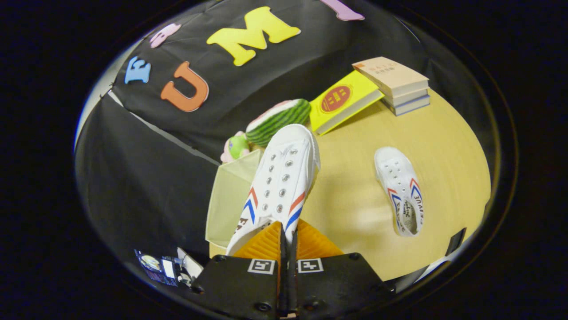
Any storage box in view? yes
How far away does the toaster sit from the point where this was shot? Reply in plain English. I can't find the toaster in this picture.
Is there a plush watermelon slice in this image? yes
